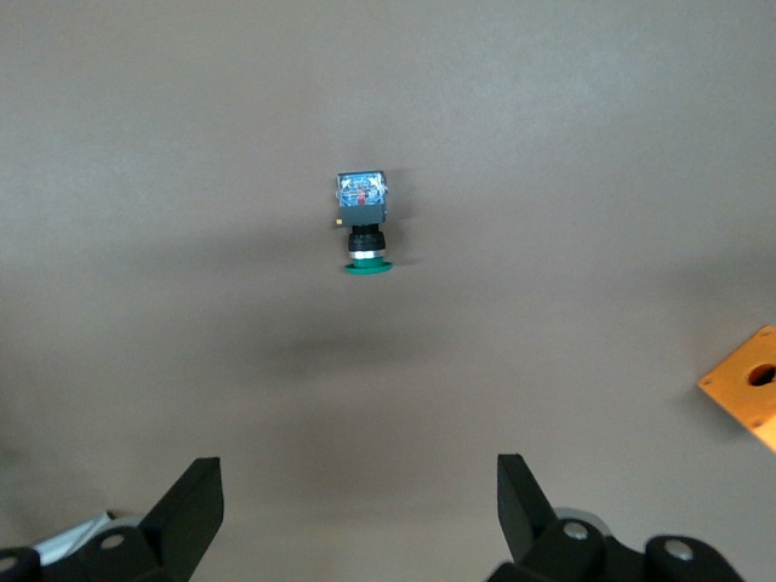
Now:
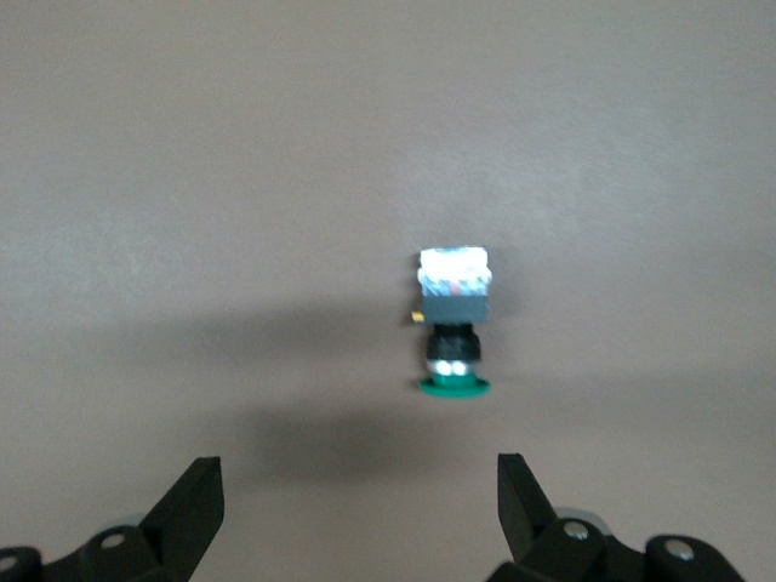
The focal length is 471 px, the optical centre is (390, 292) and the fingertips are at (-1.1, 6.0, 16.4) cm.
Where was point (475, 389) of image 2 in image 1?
[382, 267]
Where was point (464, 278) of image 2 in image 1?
[368, 193]
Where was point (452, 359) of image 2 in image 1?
[365, 249]
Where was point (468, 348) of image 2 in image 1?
[375, 241]
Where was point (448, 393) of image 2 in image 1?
[363, 271]
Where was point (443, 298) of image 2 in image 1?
[354, 208]
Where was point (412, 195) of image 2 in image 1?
[332, 134]
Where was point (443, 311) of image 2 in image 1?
[355, 216]
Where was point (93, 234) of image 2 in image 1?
[107, 174]
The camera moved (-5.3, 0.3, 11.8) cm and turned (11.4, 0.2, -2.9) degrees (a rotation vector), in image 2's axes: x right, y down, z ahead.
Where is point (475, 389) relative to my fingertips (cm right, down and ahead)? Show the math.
In image 1: (382, 267)
Lens distortion: small
With the camera's turn undone = (382, 267) rotated by (-11.4, -0.2, 2.9) degrees = (379, 361)
Shift in x = 379 - 475 = -96 px
Pixels from centre = 379 - 390 = -11 px
Depth = (focal length * move right - pixels from centre * move ahead) / shift = (471 * (-5.3) - (-11) * 11.8) / (-96) = (-2496.3 - (-129.8)) / (-96) = -2366.5 / (-96) = 24.7 cm
Right of the camera = (x - centre x) * depth / focal length = (475 - 390) * 24.7 / 471 = 4.5 cm
Down from the camera = (y - centre y) * depth / focal length = (389 - 292) * 24.7 / 471 = 5.1 cm
Offset = (right, down, depth) - fingertips = (4.5, 5.1, 24.7) - (-1.1, 6.0, 16.4) = (5.6, -0.9, 8.3) cm
Between the fingers? no
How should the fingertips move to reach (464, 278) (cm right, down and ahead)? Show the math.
In image 1: (368, 193)
Lens distortion: small
With the camera's turn undone = (368, 193) rotated by (-11.4, -0.2, 2.9) degrees = (369, 287)
Shift in x = 369 - 464 = -95 px
Pixels from centre = 369 - 390 = -21 px
Depth = (focal length * move right - pixels from centre * move ahead) / shift = (471 * (-5.3) - (-21) * 11.8) / (-95) = (-2496.3 - (-247.8)) / (-95) = -2248.5 / (-95) = 23.7 cm
Right of the camera = (x - centre x) * depth / focal length = (464 - 390) * 23.7 / 471 = 3.7 cm
Down from the camera = (y - centre y) * depth / focal length = (278 - 292) * 23.7 / 471 = -0.7 cm
Offset = (right, down, depth) - fingertips = (3.7, -0.7, 23.7) - (-1.1, 6.0, 16.4) = (4.8, -6.7, 7.3) cm
Between the fingers? no
